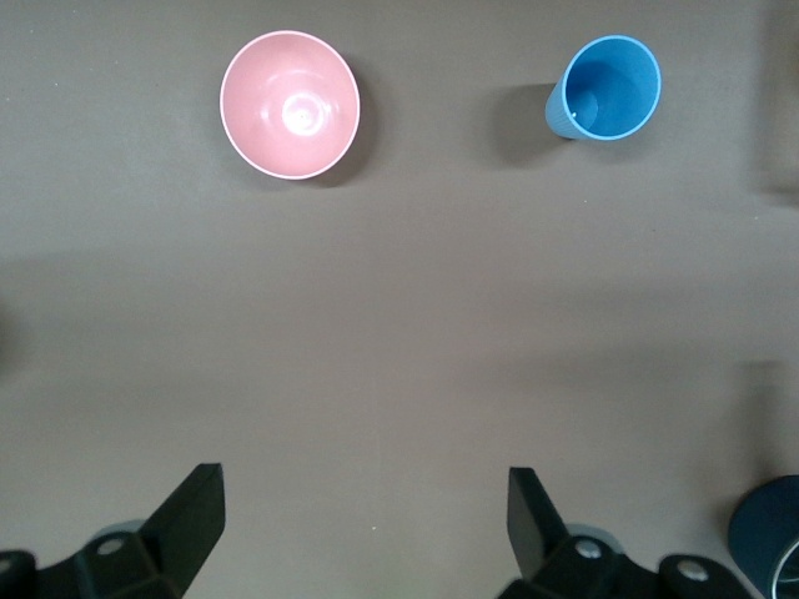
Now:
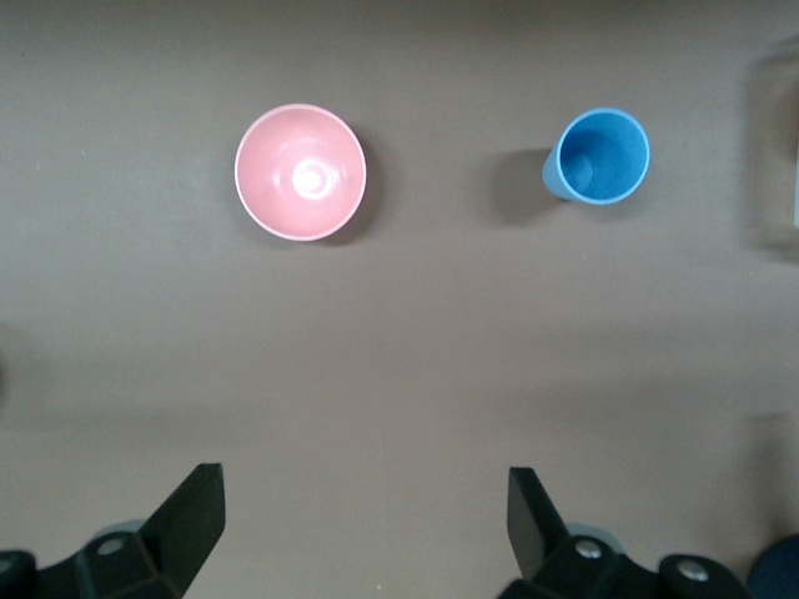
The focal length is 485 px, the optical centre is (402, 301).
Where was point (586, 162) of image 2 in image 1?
[592, 97]
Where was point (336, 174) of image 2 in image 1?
[328, 108]
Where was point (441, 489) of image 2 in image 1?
[435, 435]
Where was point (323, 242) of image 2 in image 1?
[315, 183]
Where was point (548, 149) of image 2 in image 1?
[553, 82]
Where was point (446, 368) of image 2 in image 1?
[442, 314]
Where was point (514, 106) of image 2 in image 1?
[518, 36]
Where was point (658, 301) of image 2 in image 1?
[660, 246]
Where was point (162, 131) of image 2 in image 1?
[141, 61]
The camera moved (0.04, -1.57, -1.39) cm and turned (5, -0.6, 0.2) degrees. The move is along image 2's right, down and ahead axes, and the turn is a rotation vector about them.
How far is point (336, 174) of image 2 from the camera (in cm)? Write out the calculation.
In image 1: (328, 108)
Lens distortion: small
Corrected for the turn = (328, 108) rotated by (-5, 0.6, -0.2) degrees = (335, 156)
Parallax in y = 156 − 174 = -18 px
Pixels from centre = 156 − 301 = -145 px
Depth = (focal length × move down − pixels from centre × move ahead) ÷ parallax = (485 × (-1.57) − (-145) × (-1.39)) ÷ (-18) = (-761.45 − 201.55) ÷ (-18) = -963 ÷ (-18) = 53.5 cm
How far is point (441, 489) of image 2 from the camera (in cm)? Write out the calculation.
In image 1: (435, 435)
Lens distortion: small
Corrected for the turn = (435, 435) rotated by (-5, 0.6, -0.2) degrees = (442, 482)
Parallax in y = 482 − 489 = -7 px, too small to triangulate
Depth by eye ≈ 58.3 cm
